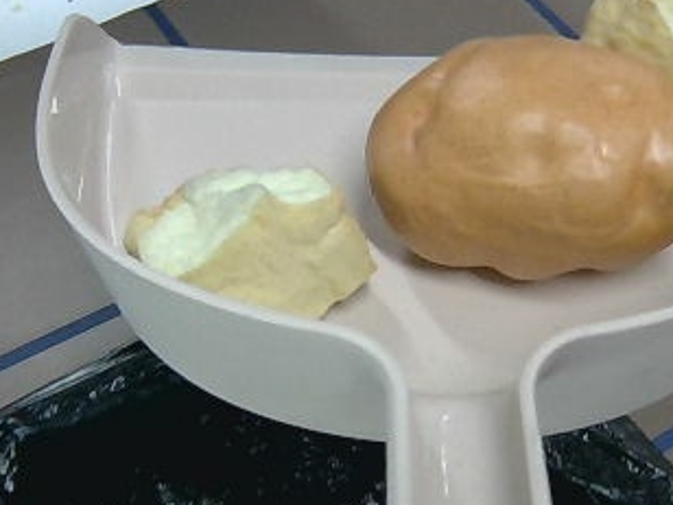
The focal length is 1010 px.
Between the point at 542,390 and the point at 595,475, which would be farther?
the point at 595,475

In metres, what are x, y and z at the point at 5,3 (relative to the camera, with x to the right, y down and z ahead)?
(-0.274, -0.205, 0.892)

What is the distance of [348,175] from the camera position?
26.8cm

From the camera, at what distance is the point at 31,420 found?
431 mm

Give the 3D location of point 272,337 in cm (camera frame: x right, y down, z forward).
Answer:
(-1.2, 1.6, 19.0)

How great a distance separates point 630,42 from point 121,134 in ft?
0.426

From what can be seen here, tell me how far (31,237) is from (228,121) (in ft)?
1.286

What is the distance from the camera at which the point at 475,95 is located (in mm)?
229

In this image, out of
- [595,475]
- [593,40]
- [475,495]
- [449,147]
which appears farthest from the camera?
[595,475]

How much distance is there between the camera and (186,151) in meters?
0.273

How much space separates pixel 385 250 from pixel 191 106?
0.073 m

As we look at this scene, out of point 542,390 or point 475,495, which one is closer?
point 475,495

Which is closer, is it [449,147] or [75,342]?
[449,147]

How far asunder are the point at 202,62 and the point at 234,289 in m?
0.085

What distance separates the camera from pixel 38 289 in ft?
2.014

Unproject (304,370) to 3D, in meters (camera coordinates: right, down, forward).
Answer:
(-0.006, 0.023, 0.195)

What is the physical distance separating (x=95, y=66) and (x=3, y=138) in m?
0.450

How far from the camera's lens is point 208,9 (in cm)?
76.5

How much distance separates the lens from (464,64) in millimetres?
239

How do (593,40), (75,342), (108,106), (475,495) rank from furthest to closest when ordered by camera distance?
(75,342) > (108,106) > (593,40) > (475,495)

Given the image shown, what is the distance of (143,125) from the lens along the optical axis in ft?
0.910

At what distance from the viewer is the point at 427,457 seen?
171 mm
